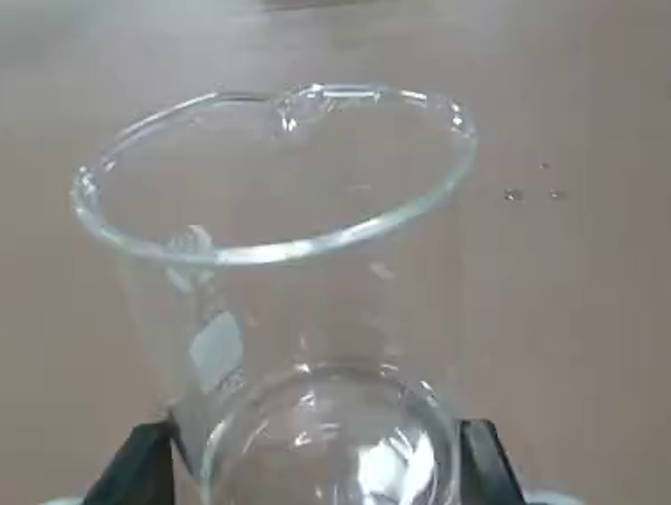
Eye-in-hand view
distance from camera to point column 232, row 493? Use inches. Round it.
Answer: approximately 7in
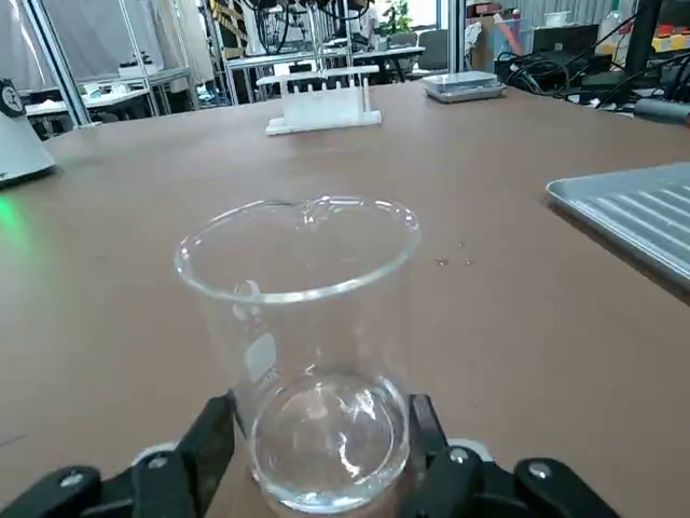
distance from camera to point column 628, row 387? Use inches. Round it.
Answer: approximately 7in
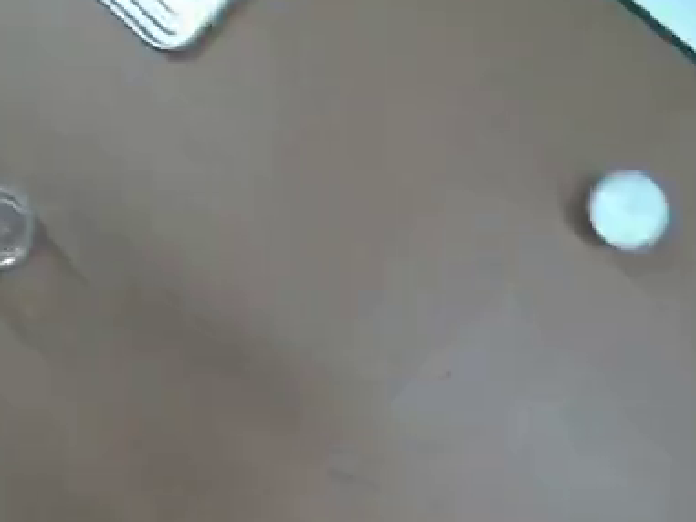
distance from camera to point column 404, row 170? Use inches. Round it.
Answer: approximately 23in
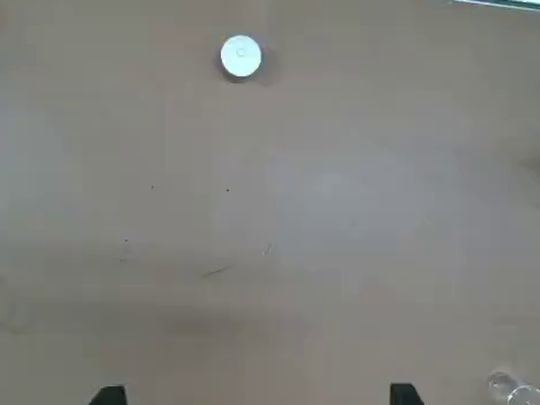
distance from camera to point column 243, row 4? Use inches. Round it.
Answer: approximately 25in
